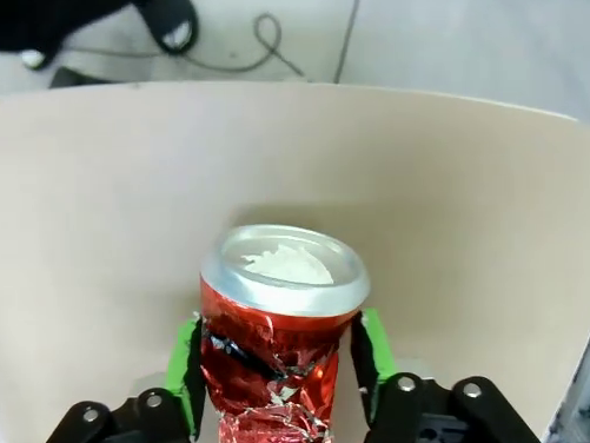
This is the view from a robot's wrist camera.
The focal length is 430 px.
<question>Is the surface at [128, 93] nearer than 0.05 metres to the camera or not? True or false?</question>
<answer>False.</answer>
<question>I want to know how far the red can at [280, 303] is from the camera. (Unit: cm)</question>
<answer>11.2 centimetres.</answer>
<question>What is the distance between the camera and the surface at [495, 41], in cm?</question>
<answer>92.4 centimetres.</answer>
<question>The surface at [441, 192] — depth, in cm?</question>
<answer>14.6 centimetres.</answer>
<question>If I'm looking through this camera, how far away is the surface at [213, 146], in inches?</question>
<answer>5.5 inches.</answer>
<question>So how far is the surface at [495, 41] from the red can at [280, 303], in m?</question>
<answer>1.066 metres.</answer>
